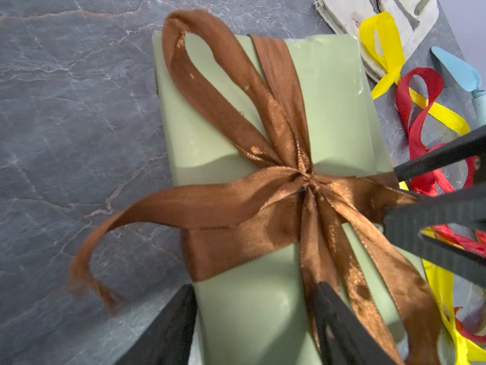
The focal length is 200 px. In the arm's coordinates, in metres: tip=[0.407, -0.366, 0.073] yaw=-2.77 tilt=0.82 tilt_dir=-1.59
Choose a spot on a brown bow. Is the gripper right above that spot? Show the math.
Brown bow: at (287, 204)
Spot straight below the gripper: (250, 295)
Gap right in the picture ≈ 0.011 m
Gap up in the picture ≈ 0.037 m
Picture right, in the arm's axes = (cos(yaw), sin(yaw)) = (cos(-2.77), sin(-2.77)) = (-0.932, -0.363)
Picture up, in the arm's axes = (-sin(yaw), cos(yaw)) = (0.363, -0.932)
Move = gap right · picture right + gap up · picture up = 0.011 · (-0.932, -0.363) + 0.037 · (0.363, -0.932) = (0.003, -0.038) m
New position = tip + move = (0.407, -0.366) + (0.003, -0.038) = (0.410, -0.404) m
Length of the move = √(0.003² + (-0.038)²) = 0.038 m
Lined up (within 0.02 m)? 0.038 ≥ 0.02, so no
